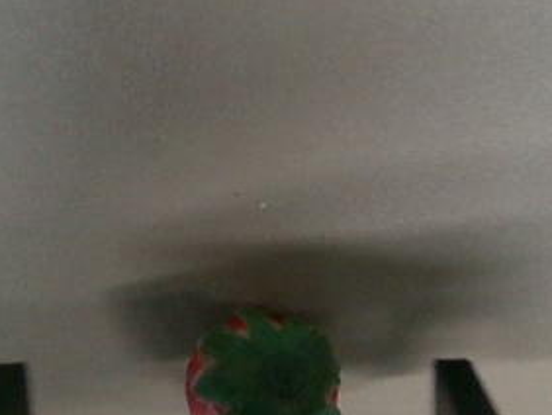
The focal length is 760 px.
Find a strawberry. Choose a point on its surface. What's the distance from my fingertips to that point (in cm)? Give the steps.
Where the fingertips would meet: at (233, 382), depth ≈ 16.4 cm
Strawberry: at (263, 372), depth ≈ 15.3 cm
Forward = object depth - fingertip depth = 15.3 - 16.4 = -1.1 cm
Right of the fingertips ≈ 0.7 cm
Down from the fingertips ≈ -0.6 cm
Total distance = √(forward² + right² + down²) = √((-1.1)² + 0.7² + (-0.6)²) = 1.4 cm
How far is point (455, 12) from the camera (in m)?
0.14
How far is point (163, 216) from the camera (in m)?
0.16
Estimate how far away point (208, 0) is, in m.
0.14
